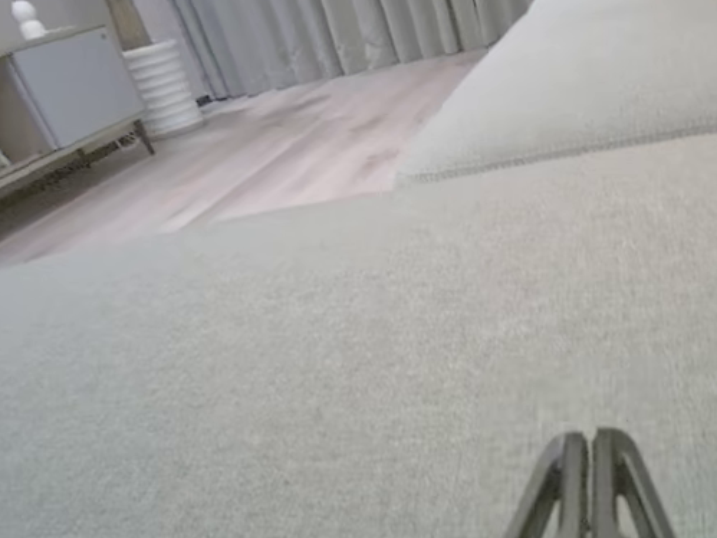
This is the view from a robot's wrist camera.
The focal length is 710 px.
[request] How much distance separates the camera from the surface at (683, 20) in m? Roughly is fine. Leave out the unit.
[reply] 0.9
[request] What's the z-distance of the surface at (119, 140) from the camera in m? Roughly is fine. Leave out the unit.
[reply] 3.6
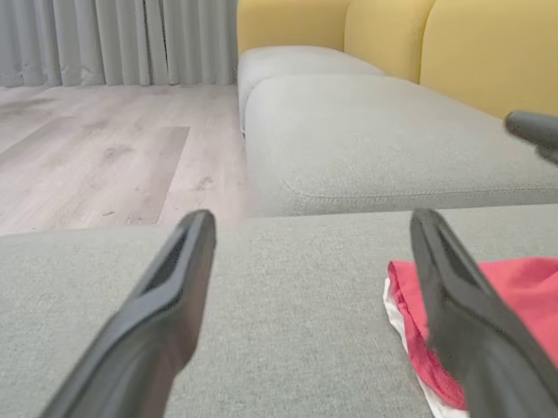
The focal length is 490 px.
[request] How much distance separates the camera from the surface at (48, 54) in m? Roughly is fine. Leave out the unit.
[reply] 3.5
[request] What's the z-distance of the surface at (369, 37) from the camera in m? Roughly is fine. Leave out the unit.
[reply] 2.3
